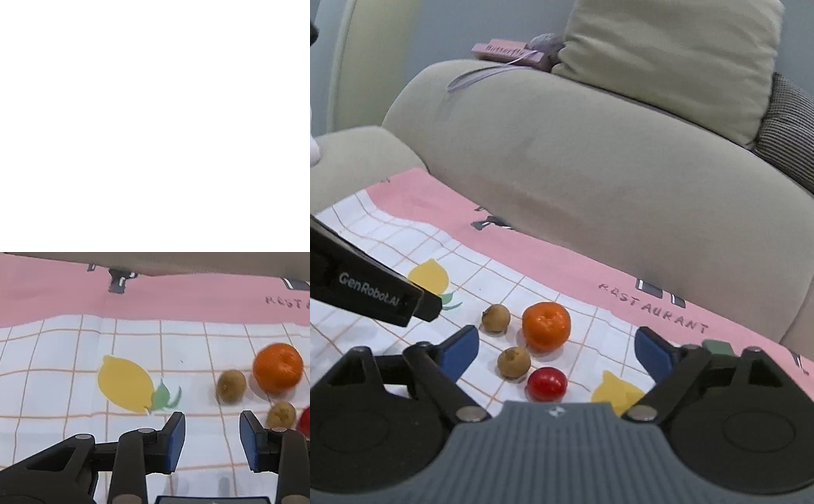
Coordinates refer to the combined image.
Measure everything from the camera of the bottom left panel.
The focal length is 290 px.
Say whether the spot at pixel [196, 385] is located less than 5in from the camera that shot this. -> No
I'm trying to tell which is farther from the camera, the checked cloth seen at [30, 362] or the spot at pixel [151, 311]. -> The spot at pixel [151, 311]
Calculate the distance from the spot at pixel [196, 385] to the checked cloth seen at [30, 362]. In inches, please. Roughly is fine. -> 7in
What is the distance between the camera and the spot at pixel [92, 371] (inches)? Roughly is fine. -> 11in
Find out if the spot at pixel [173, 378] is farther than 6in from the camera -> Yes
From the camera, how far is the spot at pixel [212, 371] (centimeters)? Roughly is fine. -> 28cm
